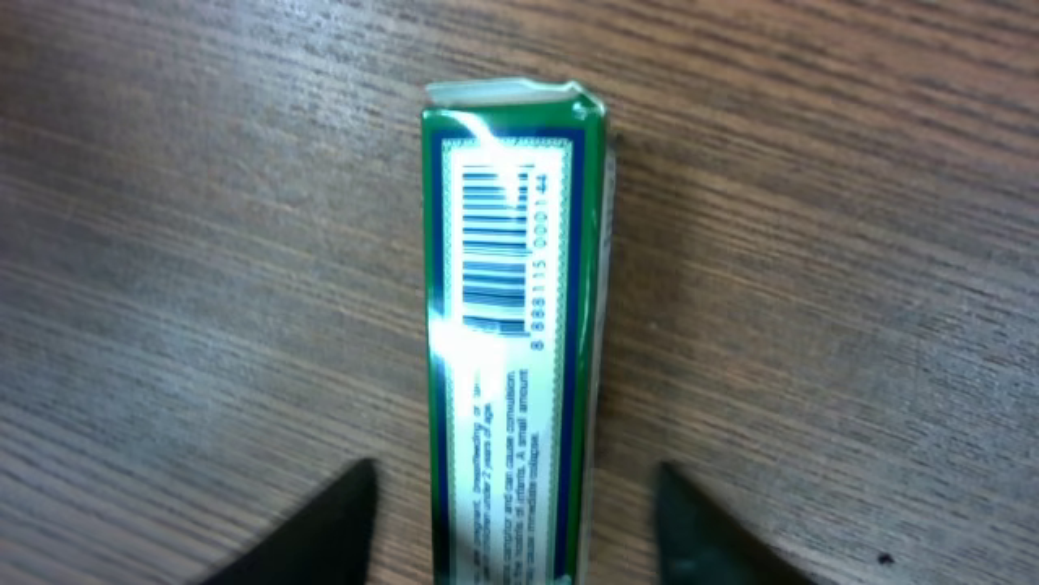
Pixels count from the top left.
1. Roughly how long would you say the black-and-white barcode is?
Tip to tip, the black-and-white barcode measures about 0.023 m.
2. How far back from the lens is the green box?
In this image, the depth of the green box is roughly 0.069 m.
